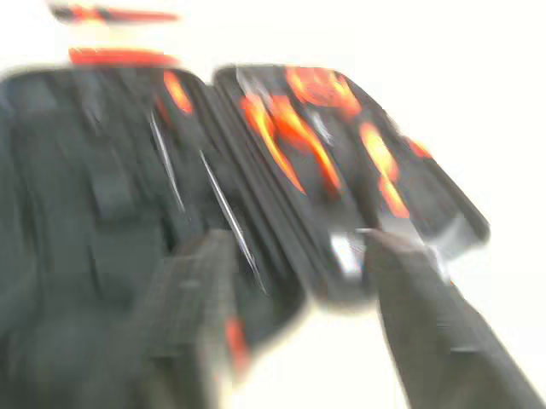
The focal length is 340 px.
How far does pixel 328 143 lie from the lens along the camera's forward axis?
26.6 centimetres

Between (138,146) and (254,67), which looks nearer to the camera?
(138,146)

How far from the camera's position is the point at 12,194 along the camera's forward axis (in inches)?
7.18

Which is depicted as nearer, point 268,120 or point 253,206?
point 253,206

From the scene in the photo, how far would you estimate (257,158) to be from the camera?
0.233 metres

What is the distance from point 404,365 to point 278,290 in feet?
0.371

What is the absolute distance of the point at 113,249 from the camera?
17.2 cm

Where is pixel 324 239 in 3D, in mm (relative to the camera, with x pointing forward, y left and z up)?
(199, -31, -22)

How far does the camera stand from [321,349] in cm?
18.4

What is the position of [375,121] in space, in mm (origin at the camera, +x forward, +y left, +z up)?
(294, -91, 71)

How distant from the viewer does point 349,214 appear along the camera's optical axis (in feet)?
0.749

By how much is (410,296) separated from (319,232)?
0.135 metres

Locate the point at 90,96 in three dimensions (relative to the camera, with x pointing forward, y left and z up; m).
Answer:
(0.256, 0.139, 0.081)

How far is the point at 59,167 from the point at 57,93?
74mm

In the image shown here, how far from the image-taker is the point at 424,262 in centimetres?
7.2

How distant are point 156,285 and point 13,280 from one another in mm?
134

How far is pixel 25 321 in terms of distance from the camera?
0.148m

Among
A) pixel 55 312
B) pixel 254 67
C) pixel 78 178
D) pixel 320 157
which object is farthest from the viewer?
pixel 254 67

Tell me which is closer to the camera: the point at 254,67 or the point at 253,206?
the point at 253,206

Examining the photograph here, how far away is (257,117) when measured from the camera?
26.9 cm

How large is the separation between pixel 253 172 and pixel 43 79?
0.177m

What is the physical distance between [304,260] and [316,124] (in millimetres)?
137

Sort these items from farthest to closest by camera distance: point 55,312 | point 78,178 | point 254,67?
1. point 254,67
2. point 78,178
3. point 55,312
